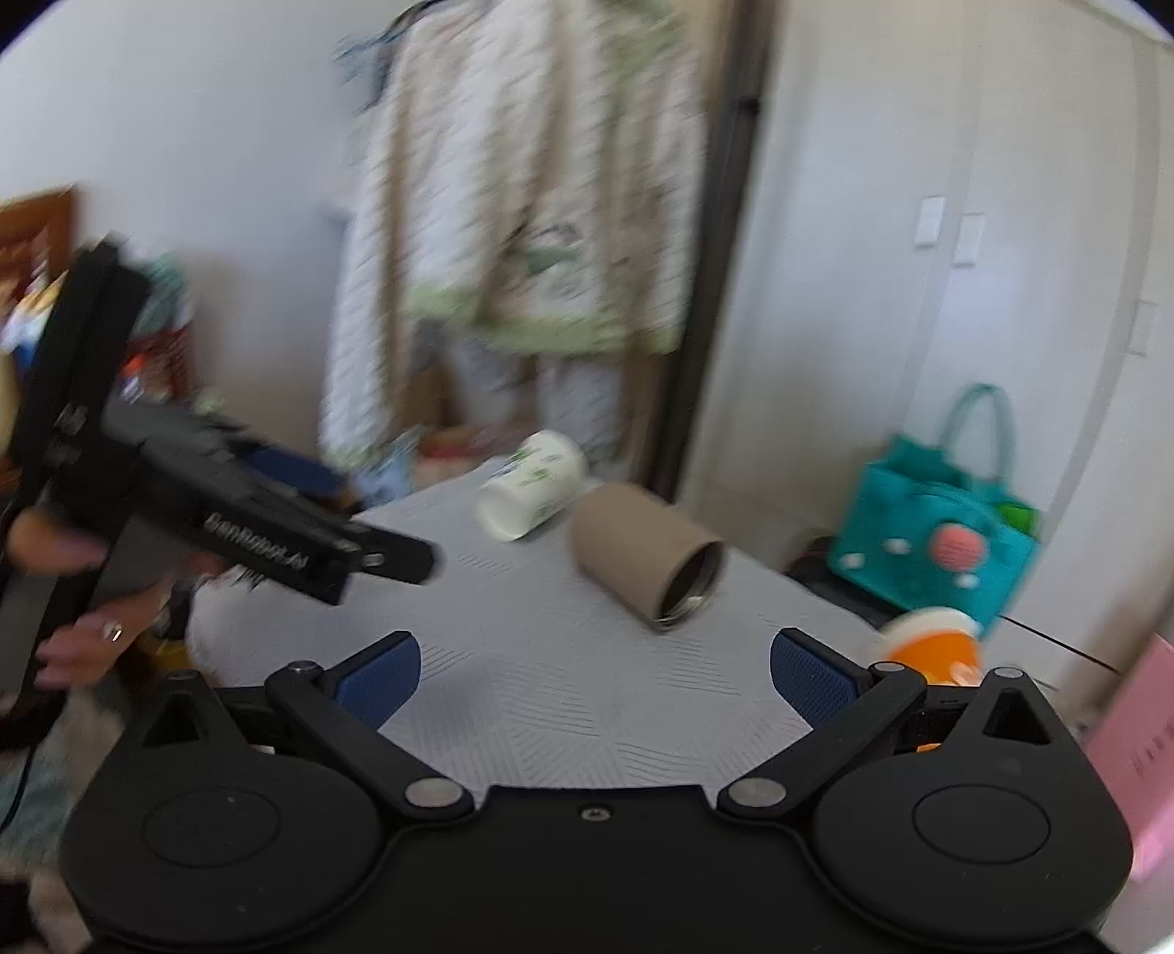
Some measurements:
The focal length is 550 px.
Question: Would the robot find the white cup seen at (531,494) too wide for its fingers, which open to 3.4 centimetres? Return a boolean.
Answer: True

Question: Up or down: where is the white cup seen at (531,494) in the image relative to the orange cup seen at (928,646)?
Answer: up

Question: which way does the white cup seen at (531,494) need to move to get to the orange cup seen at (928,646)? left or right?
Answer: right

